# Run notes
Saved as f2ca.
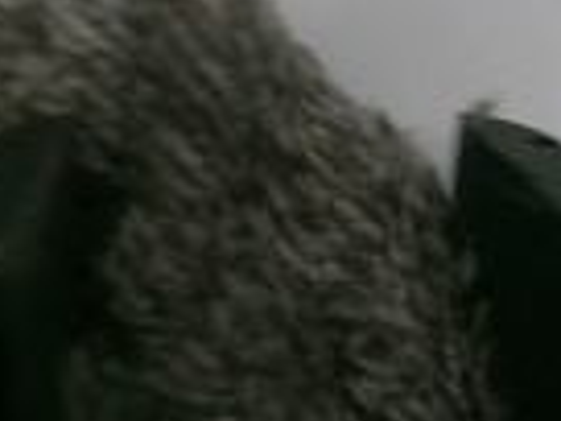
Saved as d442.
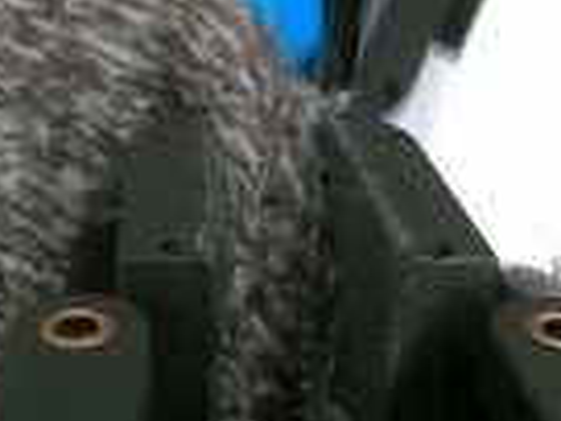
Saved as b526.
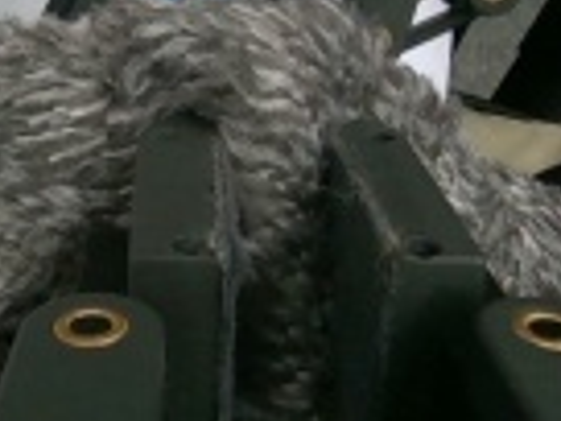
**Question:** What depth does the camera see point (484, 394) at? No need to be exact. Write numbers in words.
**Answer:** three inches

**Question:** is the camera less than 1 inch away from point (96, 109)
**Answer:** no

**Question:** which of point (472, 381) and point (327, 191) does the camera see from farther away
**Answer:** point (327, 191)

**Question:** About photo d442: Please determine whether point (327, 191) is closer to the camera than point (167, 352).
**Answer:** no

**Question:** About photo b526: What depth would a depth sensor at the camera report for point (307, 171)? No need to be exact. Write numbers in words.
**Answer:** four inches

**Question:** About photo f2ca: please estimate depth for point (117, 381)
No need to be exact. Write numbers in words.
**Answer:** four inches

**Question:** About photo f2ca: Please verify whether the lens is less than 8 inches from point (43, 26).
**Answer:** yes

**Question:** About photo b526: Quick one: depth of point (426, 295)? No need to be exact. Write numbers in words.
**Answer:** three inches

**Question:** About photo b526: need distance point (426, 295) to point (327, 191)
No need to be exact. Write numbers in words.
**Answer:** one inch

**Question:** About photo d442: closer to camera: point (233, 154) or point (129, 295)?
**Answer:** point (129, 295)

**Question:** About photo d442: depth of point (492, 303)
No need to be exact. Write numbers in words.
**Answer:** three inches

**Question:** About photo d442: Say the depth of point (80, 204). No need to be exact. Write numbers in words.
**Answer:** four inches

